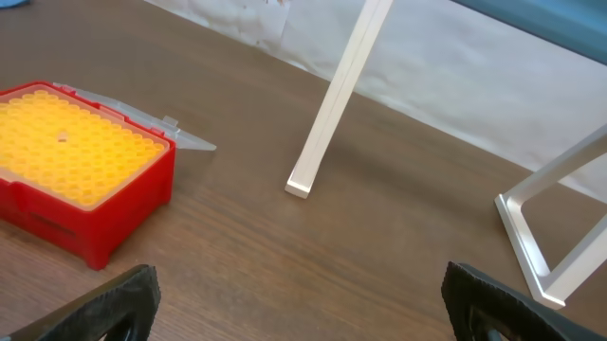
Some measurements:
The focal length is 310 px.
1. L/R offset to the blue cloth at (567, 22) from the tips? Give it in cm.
right: 20.0
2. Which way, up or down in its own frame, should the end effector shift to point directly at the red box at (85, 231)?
down
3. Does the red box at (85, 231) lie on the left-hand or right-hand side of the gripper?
left
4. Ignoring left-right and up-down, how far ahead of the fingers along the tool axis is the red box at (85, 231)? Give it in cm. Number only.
7.1
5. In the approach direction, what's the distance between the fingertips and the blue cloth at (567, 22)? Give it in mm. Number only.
195
